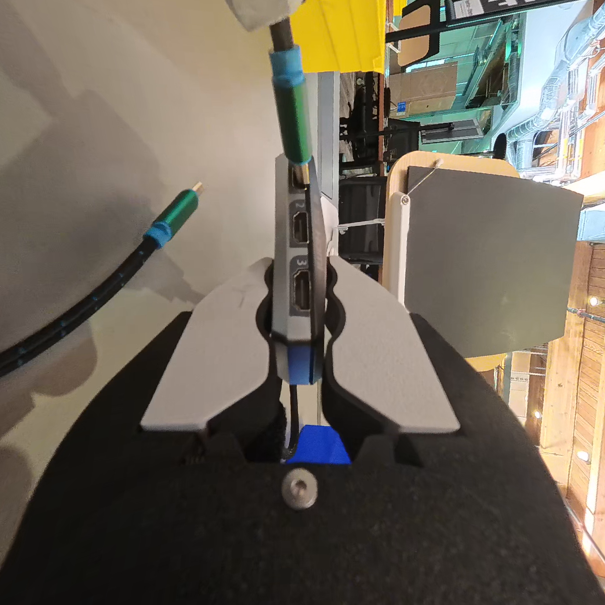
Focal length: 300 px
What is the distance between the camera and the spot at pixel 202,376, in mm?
74 millimeters
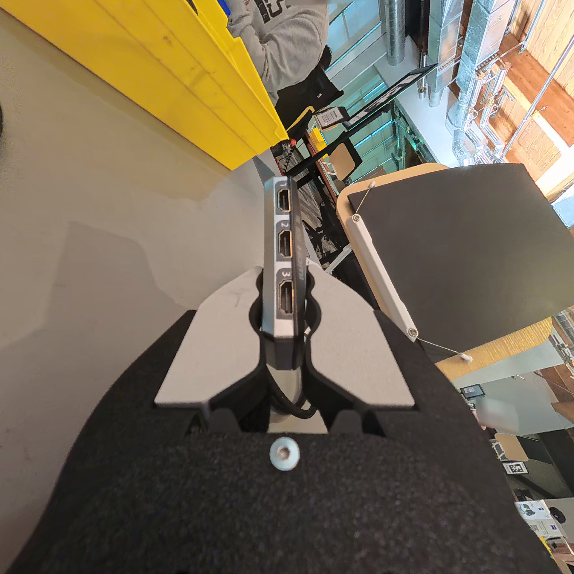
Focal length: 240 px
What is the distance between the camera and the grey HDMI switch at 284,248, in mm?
110 millimeters
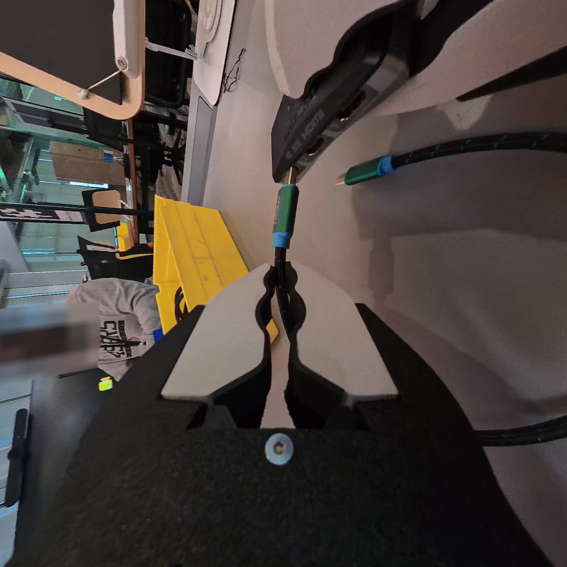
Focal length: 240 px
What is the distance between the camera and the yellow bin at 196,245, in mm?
339 millimeters
